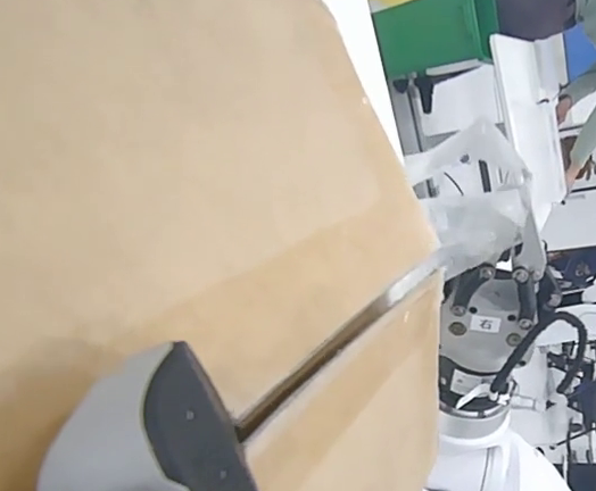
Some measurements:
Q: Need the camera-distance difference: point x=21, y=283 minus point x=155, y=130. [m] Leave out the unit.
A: -0.039
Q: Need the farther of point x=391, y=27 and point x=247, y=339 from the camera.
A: point x=391, y=27
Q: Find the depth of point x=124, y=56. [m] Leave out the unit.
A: 0.161
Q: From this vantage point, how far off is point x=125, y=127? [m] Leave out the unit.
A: 0.154
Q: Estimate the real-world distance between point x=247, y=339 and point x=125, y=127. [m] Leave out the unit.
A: 0.060
